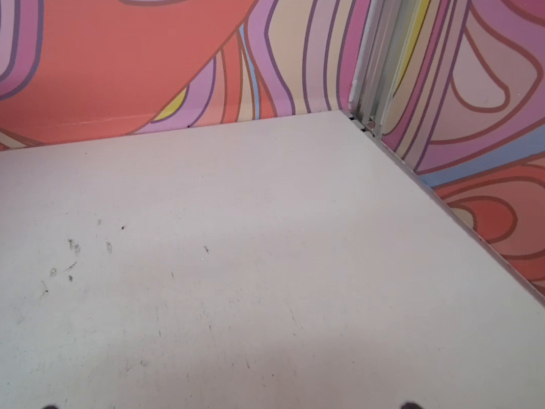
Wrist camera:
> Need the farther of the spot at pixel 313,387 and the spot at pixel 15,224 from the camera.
the spot at pixel 15,224
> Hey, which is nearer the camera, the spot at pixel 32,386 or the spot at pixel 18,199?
the spot at pixel 32,386
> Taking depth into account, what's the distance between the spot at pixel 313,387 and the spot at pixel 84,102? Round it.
14 inches
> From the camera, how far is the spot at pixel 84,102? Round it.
15 inches
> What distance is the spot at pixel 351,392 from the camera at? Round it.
7 inches
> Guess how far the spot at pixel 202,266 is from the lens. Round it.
10 inches
